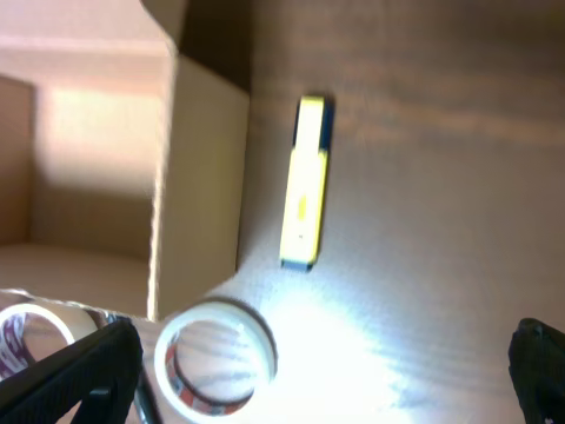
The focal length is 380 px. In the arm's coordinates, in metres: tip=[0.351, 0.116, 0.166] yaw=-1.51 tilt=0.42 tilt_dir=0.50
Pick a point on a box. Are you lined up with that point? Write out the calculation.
Box: pixel (98, 124)
Where the gripper would land: (369, 249)
Offset right in the image: about -0.211 m
Offset up in the image: about 0.092 m
Image right, in the arm's axes = (cos(yaw), sin(yaw)) = (cos(-1.51), sin(-1.51)) = (0.061, -0.998)
Image up, in the arm's axes = (-sin(yaw), cos(yaw)) = (0.998, 0.061)
Move = offset right * image right + offset up * image up = -0.211 * (0.061, -0.998) + 0.092 * (0.998, 0.061) = (0.079, 0.216) m
Target = tip + move = (0.351, 0.116) + (0.079, 0.216) = (0.430, 0.332) m
Length of the move = sqrt(0.079^2 + 0.216^2) = 0.230 m
Lined up (within 0.02 m)? 0.230 >= 0.02, so no
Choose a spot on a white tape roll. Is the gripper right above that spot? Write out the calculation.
White tape roll: pixel (190, 404)
Where the gripper would land: (369, 249)
Offset right in the image: about -0.141 m
Offset up in the image: about -0.131 m
Image right, in the arm's axes = (cos(yaw), sin(yaw)) = (cos(-1.51), sin(-1.51)) = (0.061, -0.998)
Image up, in the arm's axes = (-sin(yaw), cos(yaw)) = (0.998, 0.061)
Move = offset right * image right + offset up * image up = -0.141 * (0.061, -0.998) + (-0.131) * (0.998, 0.061) = (-0.139, 0.133) m
Target = tip + move = (0.351, 0.116) + (-0.139, 0.133) = (0.212, 0.249) m
Length of the move = sqrt((-0.139)^2 + 0.133^2) = 0.192 m
Lined up (within 0.02 m)? 0.192 >= 0.02, so no
